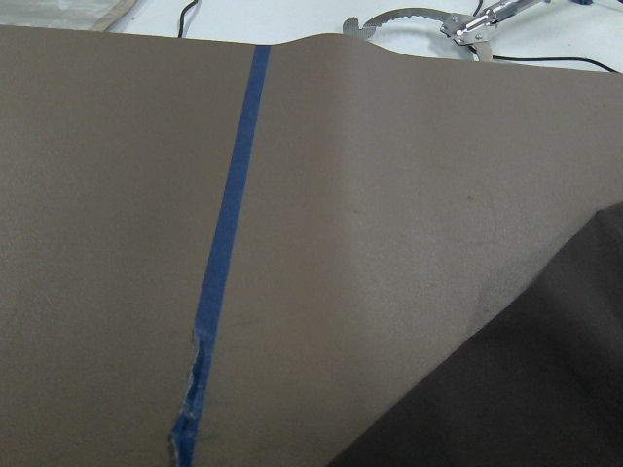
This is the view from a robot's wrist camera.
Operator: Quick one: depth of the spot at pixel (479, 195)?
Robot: It's roughly 23.6 cm from the lens.
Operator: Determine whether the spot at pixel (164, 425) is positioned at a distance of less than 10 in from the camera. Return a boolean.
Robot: true
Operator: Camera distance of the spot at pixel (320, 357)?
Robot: Depth: 18.5 cm.
